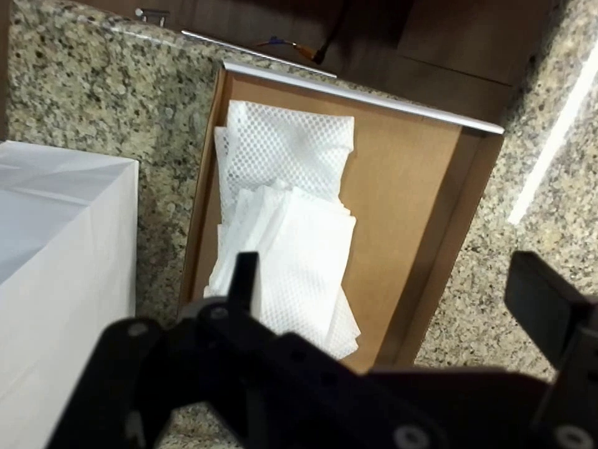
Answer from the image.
Q1. What's the distance from my viewpoint to point x=35, y=245?
A1. 13.3 in

Q2. Please report the distance between the lens and point x=117, y=424.
A2. 3.2 in

Q3. how far away is point x=567, y=243 from the camera in this shot
A3. 24.4 in

Q4. Tell me the distance from the viewpoint to the shallow cardboard tray near x=392, y=188.
A4. 22.4 in

Q5. Estimate depth: point x=546, y=54.
A5. 20.4 in

